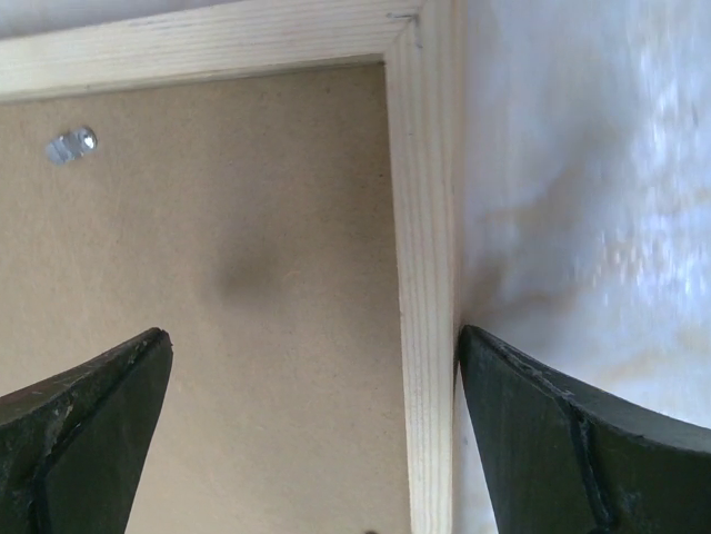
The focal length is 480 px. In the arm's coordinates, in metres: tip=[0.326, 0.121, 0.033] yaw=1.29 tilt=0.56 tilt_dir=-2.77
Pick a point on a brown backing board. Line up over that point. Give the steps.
Brown backing board: at (212, 233)
Spot straight below the gripper: (328, 315)
Gap right in the image ≈ -0.041 m
Gap up in the image ≈ 0.024 m
Image right, in the arm's axes = (cos(yaw), sin(yaw)) = (cos(1.29), sin(1.29)) = (0.277, 0.961)
Image up, in the arm's axes = (-sin(yaw), cos(yaw)) = (-0.961, 0.277)
Move = gap right × image right + gap up × image up = -0.041 × (0.277, 0.961) + 0.024 × (-0.961, 0.277) = (-0.034, -0.033) m
New position = tip + move = (0.326, 0.121) + (-0.034, -0.033) = (0.292, 0.088) m
Distance to move = √((-0.034)² + (-0.033)²) = 0.047 m
Lined up before moving (within 0.02 m)? 0.047 ≥ 0.02, so no
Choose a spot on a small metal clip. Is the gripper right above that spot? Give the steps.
Small metal clip: at (74, 144)
Spot straight below the gripper: (328, 315)
Gap right in the image ≈ -0.093 m
Gap up in the image ≈ 0.050 m
Image right, in the arm's axes = (cos(yaw), sin(yaw)) = (cos(1.29), sin(1.29)) = (0.277, 0.961)
Image up, in the arm's axes = (-sin(yaw), cos(yaw)) = (-0.961, 0.277)
Move = gap right × image right + gap up × image up = -0.093 × (0.277, 0.961) + 0.050 × (-0.961, 0.277) = (-0.074, -0.076) m
New position = tip + move = (0.326, 0.121) + (-0.074, -0.076) = (0.252, 0.045) m
Distance to move = √((-0.074)² + (-0.076)²) = 0.106 m
Lined up (within 0.02 m)? 0.106 ≥ 0.02, so no
